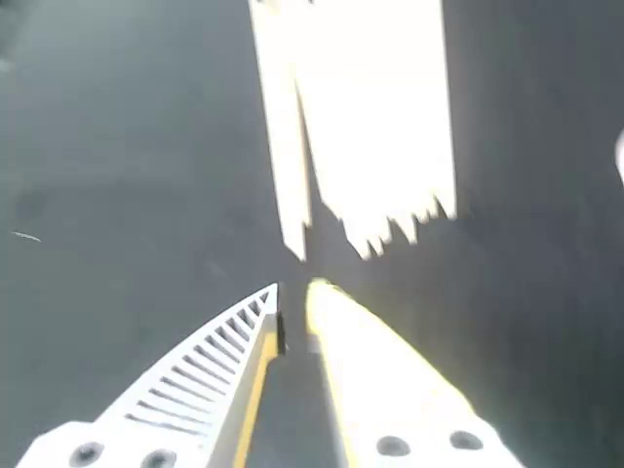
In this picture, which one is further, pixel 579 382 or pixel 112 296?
pixel 112 296

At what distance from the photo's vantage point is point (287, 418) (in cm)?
20.8

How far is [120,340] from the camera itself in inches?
10.03

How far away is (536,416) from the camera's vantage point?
0.597ft

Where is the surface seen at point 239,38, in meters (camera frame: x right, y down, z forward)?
(-0.046, -0.139, 0.327)

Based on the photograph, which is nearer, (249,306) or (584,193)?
(249,306)

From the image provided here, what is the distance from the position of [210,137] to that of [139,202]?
0.063 metres

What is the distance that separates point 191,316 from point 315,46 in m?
0.191

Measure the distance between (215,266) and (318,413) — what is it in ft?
0.323

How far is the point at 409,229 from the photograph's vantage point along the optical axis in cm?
22.8

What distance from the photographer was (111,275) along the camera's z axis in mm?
276

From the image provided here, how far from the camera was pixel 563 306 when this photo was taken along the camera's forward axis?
0.195m

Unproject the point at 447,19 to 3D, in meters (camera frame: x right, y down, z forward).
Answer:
(0.089, -0.127, 0.271)

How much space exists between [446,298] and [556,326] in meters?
0.046

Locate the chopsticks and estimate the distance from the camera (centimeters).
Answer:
[370, 117], 26.2 centimeters

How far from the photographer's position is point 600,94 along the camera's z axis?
0.223 meters

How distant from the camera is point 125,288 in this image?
269 mm

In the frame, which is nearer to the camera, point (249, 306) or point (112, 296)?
point (249, 306)
